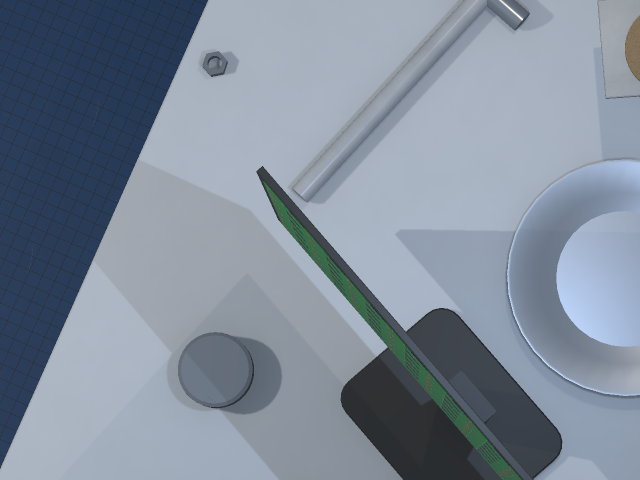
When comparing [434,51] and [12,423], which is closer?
[434,51]

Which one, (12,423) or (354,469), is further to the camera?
(12,423)

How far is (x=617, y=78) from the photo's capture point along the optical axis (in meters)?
2.411

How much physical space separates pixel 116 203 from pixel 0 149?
190mm

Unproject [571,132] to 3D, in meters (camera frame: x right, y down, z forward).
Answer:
(0.290, -0.124, 2.555)

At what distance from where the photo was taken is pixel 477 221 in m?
2.547

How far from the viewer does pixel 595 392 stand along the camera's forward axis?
8.264ft

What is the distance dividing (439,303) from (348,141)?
0.213 metres

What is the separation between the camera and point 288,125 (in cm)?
256.9

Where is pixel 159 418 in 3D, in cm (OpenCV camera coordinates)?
(-18.4, 20.4, 253.5)

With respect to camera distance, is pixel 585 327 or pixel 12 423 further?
pixel 12 423

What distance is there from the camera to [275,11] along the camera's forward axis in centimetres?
258.6

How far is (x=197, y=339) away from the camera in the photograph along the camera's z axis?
2.509m

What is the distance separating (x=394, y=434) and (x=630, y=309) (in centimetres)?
30.5

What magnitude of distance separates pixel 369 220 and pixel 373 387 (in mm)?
193

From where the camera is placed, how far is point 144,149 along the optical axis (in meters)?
2.572

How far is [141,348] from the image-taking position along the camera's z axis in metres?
2.545
